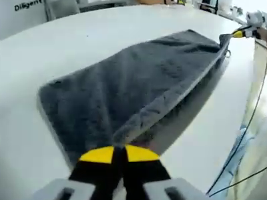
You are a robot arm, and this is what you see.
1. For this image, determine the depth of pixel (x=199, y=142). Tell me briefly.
Pixel (x=199, y=142) is at a depth of 21.1 centimetres.
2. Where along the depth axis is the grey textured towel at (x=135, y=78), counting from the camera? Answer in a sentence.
Along the camera's viewing axis, the grey textured towel at (x=135, y=78) is 30.1 centimetres out.
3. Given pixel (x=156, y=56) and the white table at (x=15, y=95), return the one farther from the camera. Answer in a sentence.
Out of pixel (x=156, y=56) and the white table at (x=15, y=95), the one further from the camera is pixel (x=156, y=56).
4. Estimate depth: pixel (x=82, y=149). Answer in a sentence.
From where the picture was taken, pixel (x=82, y=149) is about 18.9 centimetres away.
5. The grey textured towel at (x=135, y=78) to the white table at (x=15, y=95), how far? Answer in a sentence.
In the real scene, the grey textured towel at (x=135, y=78) and the white table at (x=15, y=95) are separated by 30.3 centimetres, point to point.
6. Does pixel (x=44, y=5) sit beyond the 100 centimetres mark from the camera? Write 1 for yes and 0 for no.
1
